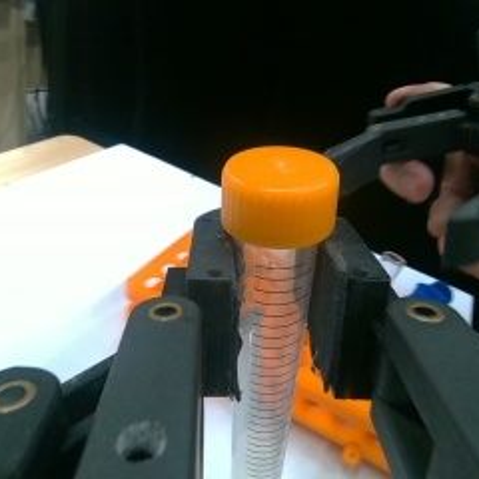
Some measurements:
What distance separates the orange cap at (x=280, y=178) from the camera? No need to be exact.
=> It's about 9 centimetres away.
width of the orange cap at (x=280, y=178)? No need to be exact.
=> That'd be about 2 centimetres.
